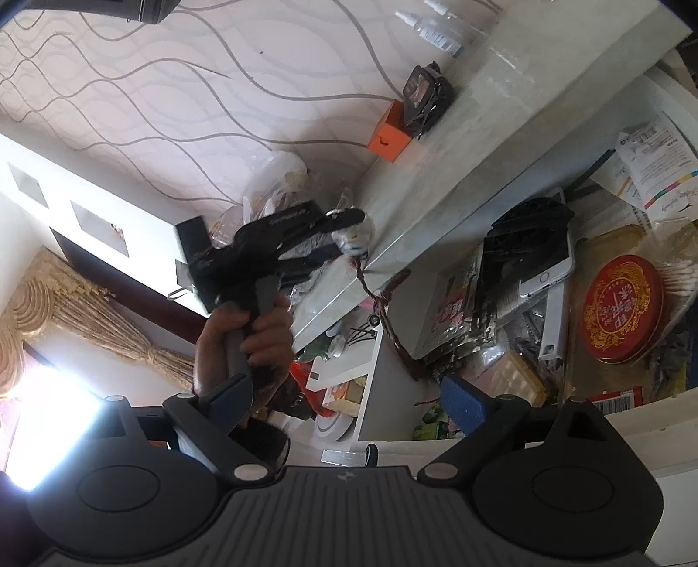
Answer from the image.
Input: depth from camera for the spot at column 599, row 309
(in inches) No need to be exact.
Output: 7 in
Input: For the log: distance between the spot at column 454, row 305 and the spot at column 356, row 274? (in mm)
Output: 122 mm
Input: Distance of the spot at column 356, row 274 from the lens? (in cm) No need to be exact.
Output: 39 cm
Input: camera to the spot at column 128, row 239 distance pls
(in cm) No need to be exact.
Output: 102 cm
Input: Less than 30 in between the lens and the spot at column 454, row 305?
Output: yep
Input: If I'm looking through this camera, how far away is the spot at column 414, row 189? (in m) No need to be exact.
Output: 0.33 m
